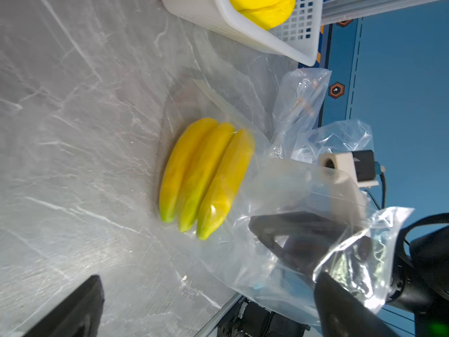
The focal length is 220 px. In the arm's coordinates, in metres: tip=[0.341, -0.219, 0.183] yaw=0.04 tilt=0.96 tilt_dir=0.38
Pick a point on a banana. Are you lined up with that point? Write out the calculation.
Banana: pixel (202, 176)
Where the gripper would land if lowered straight down: (58, 200)
Error right in the image ≈ 0.124 m
Error up in the image ≈ 0.005 m
Image right, in the arm's axes = (cos(yaw), sin(yaw)) = (cos(0.04), sin(0.04)) = (0.999, 0.040)
Image up, in the arm's axes = (-sin(yaw), cos(yaw)) = (-0.040, 0.999)
Move = error right × image right + error up × image up = 0.124 × (0.999, 0.040) + 0.005 × (-0.040, 0.999) = (0.124, 0.010) m
Target = tip + move = (0.341, -0.219) + (0.124, 0.010) = (0.465, -0.209) m
Length of the move = √(0.124² + 0.010²) = 0.124 m
Lined up (within 0.02 m)? 0.124 ≥ 0.02, so no
